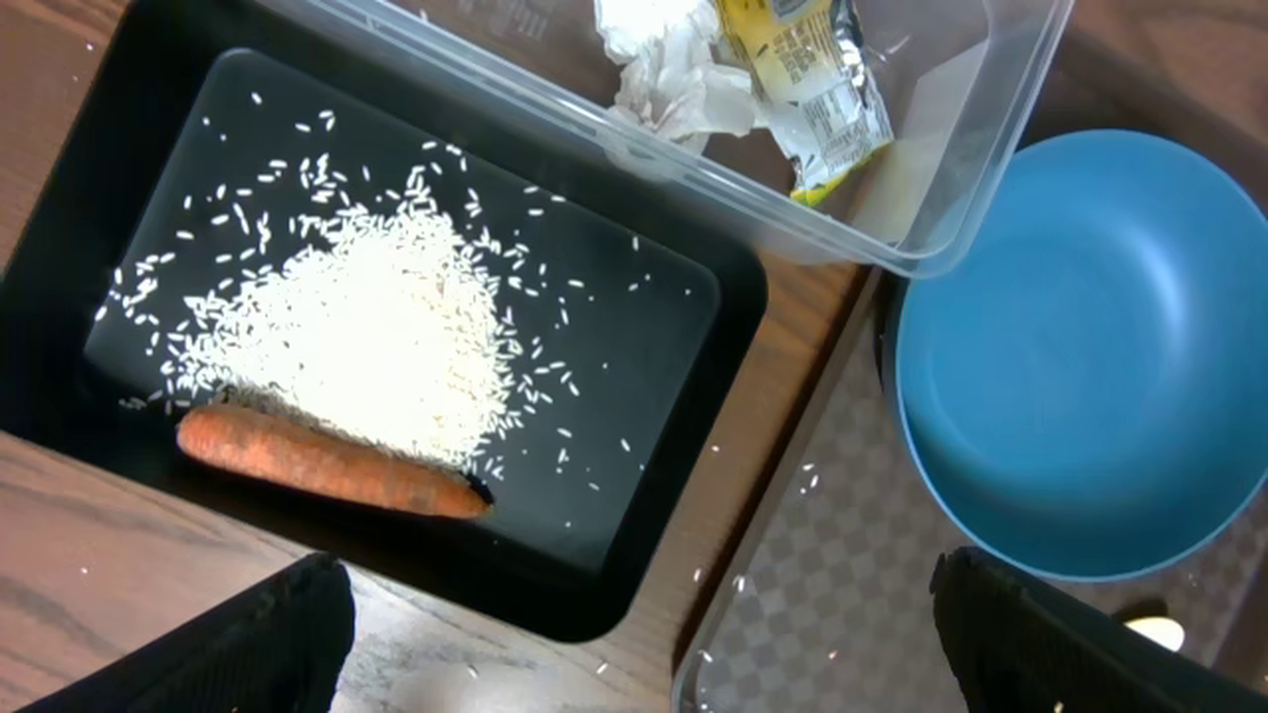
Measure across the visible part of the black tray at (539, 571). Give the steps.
Real size ≈ 27.8 cm
Edge pixels: (47, 184), (706, 435)
Size in the image = √((706 - 47)² + (435 - 184)²) = 705 px
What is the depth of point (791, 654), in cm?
32.3
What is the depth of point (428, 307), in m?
0.29
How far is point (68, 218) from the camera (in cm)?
25.0
